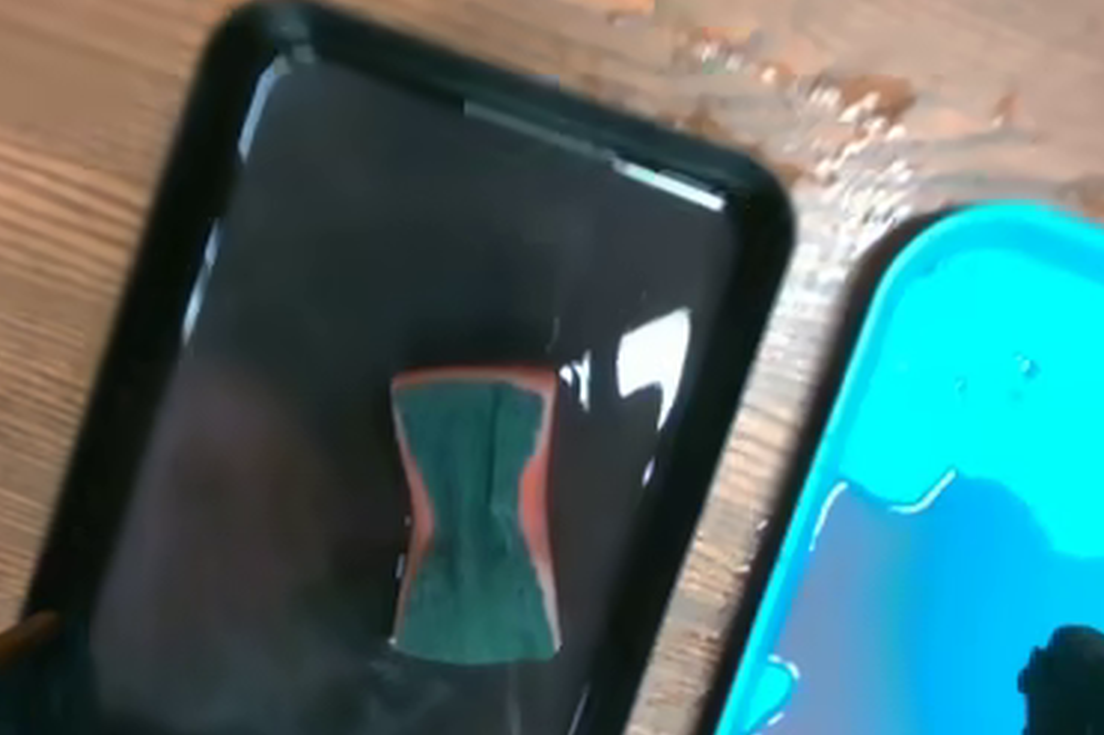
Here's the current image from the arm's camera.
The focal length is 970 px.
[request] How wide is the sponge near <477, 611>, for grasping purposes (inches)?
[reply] The physical width of the sponge near <477, 611> comes out to 1.6 inches.
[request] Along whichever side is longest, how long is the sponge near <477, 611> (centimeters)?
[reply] A ruler laid along the sponge near <477, 611> would read about 9.2 centimeters.
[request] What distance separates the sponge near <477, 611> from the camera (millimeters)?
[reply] The camera sees the sponge near <477, 611> at a depth of 301 millimeters.
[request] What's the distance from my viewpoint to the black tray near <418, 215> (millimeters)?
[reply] In this image, the depth of the black tray near <418, 215> is roughly 324 millimeters.
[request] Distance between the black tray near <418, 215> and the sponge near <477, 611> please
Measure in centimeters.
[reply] The vector from the black tray near <418, 215> to the sponge near <477, 611> has a length of 13.0 centimeters.
